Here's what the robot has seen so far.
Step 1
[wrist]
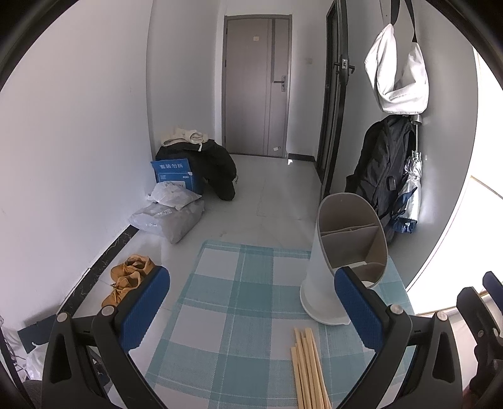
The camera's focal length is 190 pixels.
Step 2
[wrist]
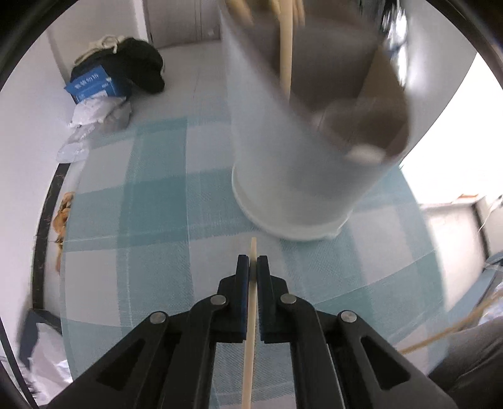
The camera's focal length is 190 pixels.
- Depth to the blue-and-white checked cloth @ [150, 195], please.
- Somewhere near 17.4 centimetres.
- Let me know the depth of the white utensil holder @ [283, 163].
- 9.0 centimetres, roughly.
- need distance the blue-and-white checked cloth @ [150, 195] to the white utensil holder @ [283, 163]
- They're about 14.1 centimetres apart.
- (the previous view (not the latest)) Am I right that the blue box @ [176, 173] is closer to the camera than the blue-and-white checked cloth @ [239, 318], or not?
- No
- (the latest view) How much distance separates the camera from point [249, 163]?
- The camera is 11.3 centimetres from point [249, 163].
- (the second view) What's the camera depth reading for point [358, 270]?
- 15.5 centimetres or so.
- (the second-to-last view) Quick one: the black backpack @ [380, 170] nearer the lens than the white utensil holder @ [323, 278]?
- No
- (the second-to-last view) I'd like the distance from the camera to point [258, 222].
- It's 123.3 centimetres away.
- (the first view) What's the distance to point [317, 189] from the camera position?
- Somewhere near 167.9 centimetres.
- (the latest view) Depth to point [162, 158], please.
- I'd estimate 19.4 centimetres.
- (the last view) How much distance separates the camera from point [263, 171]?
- 10.5 centimetres.
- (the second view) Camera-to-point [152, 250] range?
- 15.1 centimetres.
